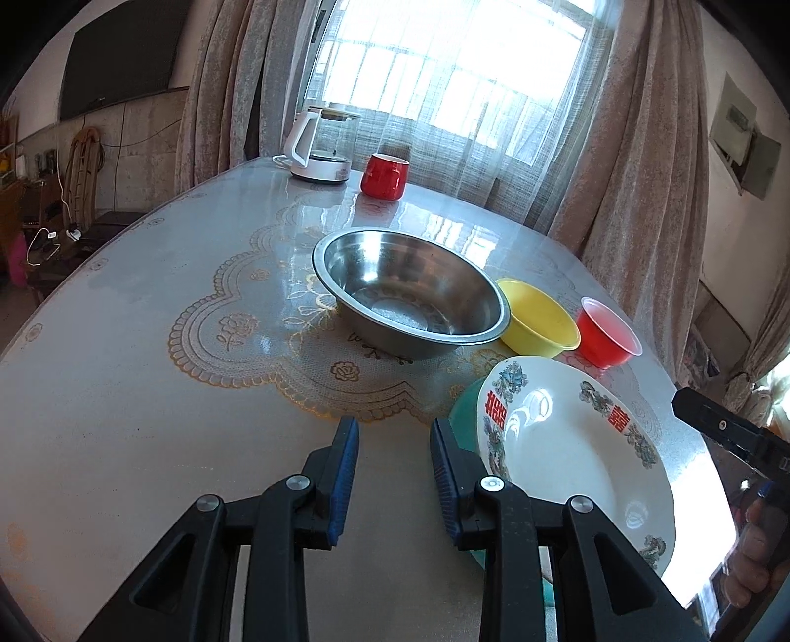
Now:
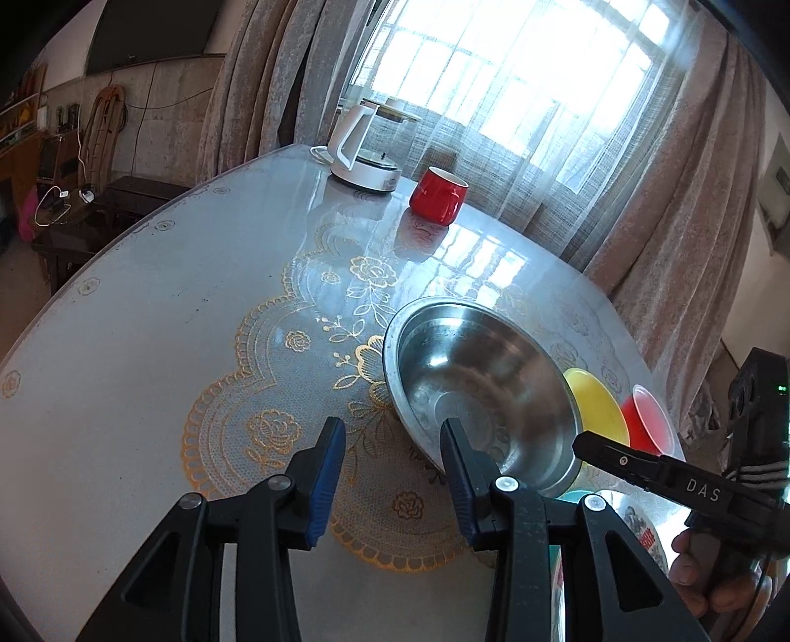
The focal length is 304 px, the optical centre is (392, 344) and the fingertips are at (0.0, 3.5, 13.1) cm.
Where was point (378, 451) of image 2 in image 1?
[320, 335]
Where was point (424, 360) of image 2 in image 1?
[360, 275]
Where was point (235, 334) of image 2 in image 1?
[214, 274]
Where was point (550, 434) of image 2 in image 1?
[478, 313]
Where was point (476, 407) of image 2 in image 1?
[415, 312]
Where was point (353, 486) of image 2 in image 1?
[297, 356]
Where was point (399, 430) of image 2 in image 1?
[340, 323]
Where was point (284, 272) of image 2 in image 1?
[252, 237]
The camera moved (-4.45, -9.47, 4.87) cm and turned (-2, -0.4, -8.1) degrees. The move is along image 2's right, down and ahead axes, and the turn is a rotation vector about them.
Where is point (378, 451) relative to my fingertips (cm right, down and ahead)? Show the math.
In image 1: (320, 335)
Lens distortion: small
Without the rotation = (320, 335) rotated by (2, 0.4, 8.1) degrees = (325, 315)
Disparity in y = 315 − 451 = -136 px
Pixels from centre = 315 − 344 = -29 px
Depth = (focal length × move down − pixels from centre × move ahead) / disparity = (304 × (-9.47) − (-29) × 4.87) / (-136) = (-2878.88 − (-141.23)) / (-136) = -2737.65 / (-136) = 20.1 cm
Right of the camera ≈ -1.0 cm
Down from the camera ≈ 7.4 cm
Offset = (right, down, depth) − fingertips = (-1.0, 7.4, 20.1) − (0.0, 3.5, 13.1) = (-1.0, 3.9, 7.0) cm
Between the fingers? no
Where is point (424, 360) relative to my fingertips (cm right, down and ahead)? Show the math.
In image 1: (360, 275)
Lens distortion: small
Without the rotation = (360, 275) rotated by (2, 0.4, 8.1) degrees = (373, 260)
Disparity in y = 260 − 360 = -100 px
Pixels from centre = 260 − 344 = -84 px
Depth = (focal length × move down − pixels from centre × move ahead) / disparity = (304 × (-9.47) − (-84) × 4.87) / (-100) = (-2878.88 − (-409.08)) / (-100) = -2469.8 / (-100) = 24.7 cm
Right of the camera = (x − centre x) × depth / focal length = (424 − 392) × 24.7 / 304 = 2.6 cm
Down from the camera = (y − centre y) × depth / focal length = (360 − 344) × 24.7 / 304 = 1.3 cm
Offset = (right, down, depth) − fingertips = (2.6, 1.3, 24.7) − (0.0, 3.5, 13.1) = (2.6, -2.2, 11.6) cm
Between the fingers? no
